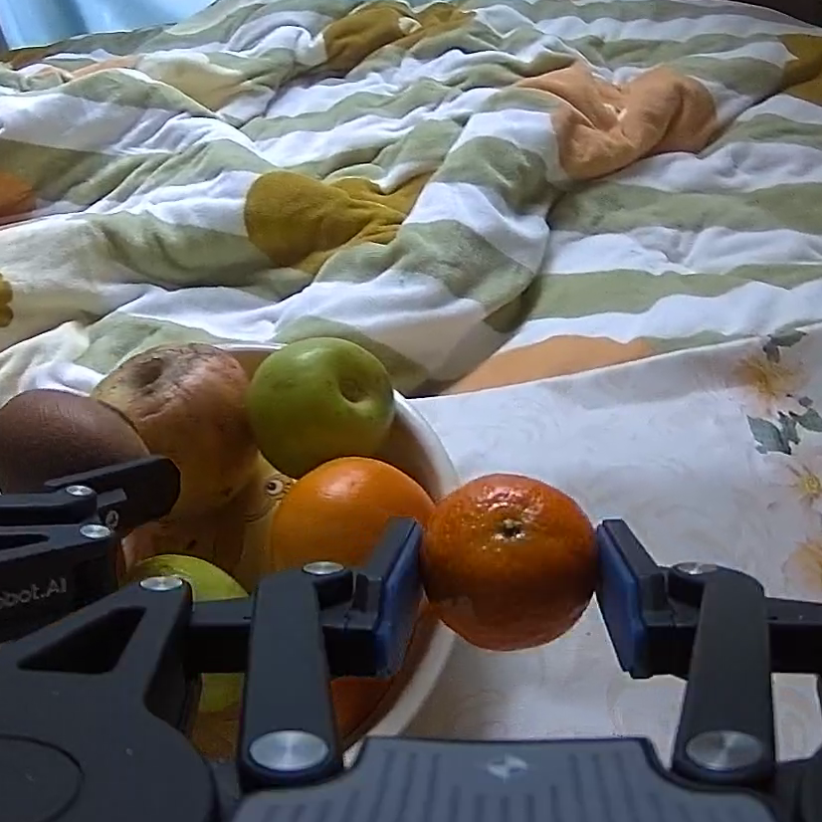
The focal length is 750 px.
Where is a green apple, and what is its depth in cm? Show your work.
Location: (319, 401)
Endpoints: (249, 423), (391, 382)
Span in the image = sqrt((391 - 249)**2 + (423 - 382)**2) = 148 px
True span ~ 5.2 cm
Distance = focal length * true span / span in the image = 750 * 5.2 / 148 = 26.4 cm
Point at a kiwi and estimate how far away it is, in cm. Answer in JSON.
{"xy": [43, 433], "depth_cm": 19.0}
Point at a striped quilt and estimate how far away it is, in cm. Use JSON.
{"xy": [496, 190], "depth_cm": 65.3}
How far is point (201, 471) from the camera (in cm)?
24.3
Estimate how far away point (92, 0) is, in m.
1.229
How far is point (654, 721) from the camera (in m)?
0.223
